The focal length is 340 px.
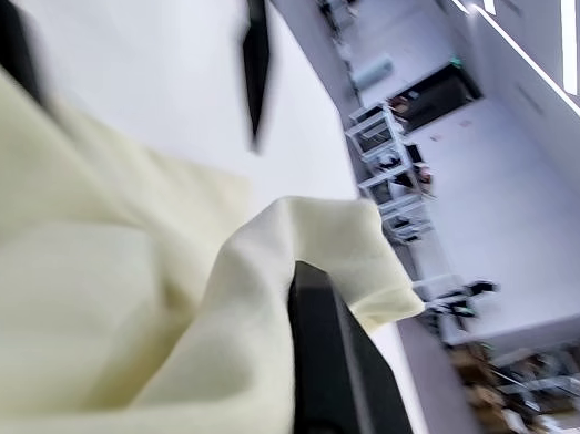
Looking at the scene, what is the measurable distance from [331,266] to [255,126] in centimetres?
9.9

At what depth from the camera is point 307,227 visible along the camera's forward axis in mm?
109

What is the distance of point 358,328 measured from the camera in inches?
2.59

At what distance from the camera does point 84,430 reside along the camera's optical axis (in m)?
0.067

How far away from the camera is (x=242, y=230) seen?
0.103 m

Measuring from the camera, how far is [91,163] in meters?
0.161

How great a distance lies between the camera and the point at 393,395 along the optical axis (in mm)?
58

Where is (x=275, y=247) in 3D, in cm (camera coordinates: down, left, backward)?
(0.8, 0.4, -9.1)

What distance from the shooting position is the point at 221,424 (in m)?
0.060

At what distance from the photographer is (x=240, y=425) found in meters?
0.059

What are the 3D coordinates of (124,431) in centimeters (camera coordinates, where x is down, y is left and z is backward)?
(4.4, 3.4, -6.5)

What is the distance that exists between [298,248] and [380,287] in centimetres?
2.8

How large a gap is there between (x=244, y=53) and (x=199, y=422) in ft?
0.537

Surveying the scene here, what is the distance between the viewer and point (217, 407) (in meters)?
0.061

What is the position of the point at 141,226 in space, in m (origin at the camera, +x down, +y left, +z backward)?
(0.005, 0.071, -0.160)
